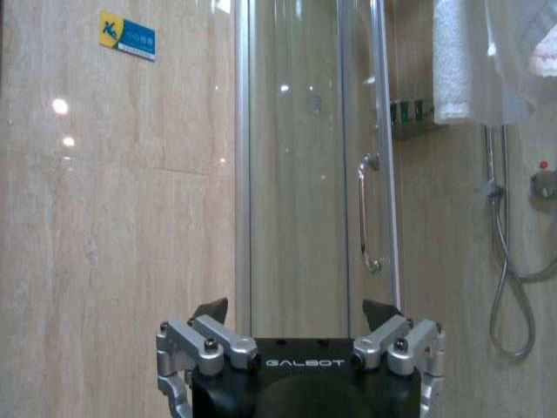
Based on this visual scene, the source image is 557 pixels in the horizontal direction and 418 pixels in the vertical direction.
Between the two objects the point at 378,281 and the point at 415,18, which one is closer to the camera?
the point at 378,281

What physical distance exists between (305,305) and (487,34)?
1.553 ft

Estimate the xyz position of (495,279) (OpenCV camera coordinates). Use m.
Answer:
(0.702, 0.173, 0.935)

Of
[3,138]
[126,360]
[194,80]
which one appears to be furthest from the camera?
[194,80]

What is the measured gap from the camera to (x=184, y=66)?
30.13 inches

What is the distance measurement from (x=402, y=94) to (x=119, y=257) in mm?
1181

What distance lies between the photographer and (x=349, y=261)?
1.718 feet

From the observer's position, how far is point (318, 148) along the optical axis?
622mm

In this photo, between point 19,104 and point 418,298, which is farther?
point 418,298

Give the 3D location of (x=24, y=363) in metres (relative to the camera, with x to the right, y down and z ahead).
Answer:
(-0.504, 0.225, 0.551)

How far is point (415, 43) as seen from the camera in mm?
1241

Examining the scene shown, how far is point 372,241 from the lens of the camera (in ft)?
1.600

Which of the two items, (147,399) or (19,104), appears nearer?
(19,104)

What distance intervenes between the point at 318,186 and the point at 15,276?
0.616m

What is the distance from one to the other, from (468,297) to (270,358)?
1112mm

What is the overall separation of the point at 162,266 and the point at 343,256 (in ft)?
1.470

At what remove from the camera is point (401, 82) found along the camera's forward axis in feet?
4.183

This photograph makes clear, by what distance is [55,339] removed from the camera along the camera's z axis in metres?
0.578

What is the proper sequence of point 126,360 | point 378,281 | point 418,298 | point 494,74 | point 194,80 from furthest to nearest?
1. point 418,298
2. point 194,80
3. point 126,360
4. point 378,281
5. point 494,74

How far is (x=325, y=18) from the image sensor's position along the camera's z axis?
0.622 m

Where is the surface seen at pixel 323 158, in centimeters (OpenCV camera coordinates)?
(8.6, -8.2, 60.6)

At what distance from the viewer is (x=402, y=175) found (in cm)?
124.8

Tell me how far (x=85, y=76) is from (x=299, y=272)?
1.924ft
